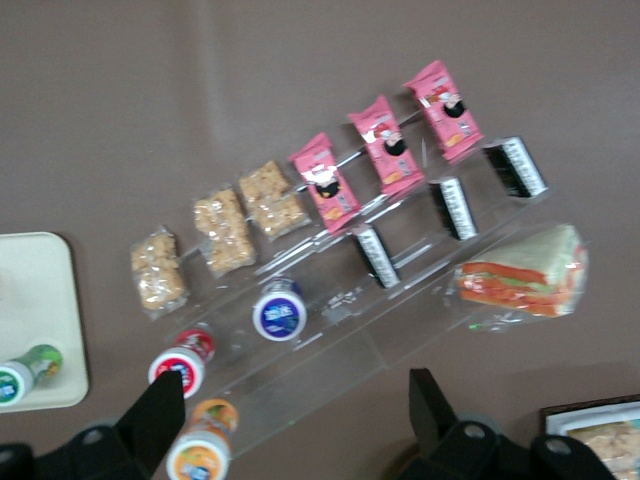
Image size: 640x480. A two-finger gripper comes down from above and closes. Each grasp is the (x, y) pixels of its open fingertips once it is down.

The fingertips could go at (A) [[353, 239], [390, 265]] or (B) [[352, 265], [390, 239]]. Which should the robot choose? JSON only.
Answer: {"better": "B", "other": "too_narrow"}

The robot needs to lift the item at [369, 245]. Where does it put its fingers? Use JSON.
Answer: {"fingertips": [[354, 264], [391, 244]]}

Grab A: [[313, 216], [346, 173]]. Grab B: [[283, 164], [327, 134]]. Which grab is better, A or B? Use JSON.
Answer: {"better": "A", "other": "off_balance"}

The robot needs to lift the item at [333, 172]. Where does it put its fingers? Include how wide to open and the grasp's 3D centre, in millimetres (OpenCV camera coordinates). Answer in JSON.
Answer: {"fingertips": [[304, 197], [347, 174]], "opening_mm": 68, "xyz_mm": [2, -76, 540]}

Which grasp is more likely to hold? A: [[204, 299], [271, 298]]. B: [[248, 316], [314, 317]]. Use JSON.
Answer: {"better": "B", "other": "finger_hits_object"}

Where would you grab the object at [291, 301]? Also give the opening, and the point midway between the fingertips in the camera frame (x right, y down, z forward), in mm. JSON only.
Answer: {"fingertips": [[248, 302], [313, 314]], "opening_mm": 76, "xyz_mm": [-50, 79, 448]}

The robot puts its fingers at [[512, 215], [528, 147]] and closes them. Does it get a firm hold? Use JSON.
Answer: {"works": false, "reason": "blocked"}

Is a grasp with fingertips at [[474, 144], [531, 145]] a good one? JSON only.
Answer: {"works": true}

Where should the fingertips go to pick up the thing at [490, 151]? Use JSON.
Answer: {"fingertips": [[493, 189], [538, 161]]}

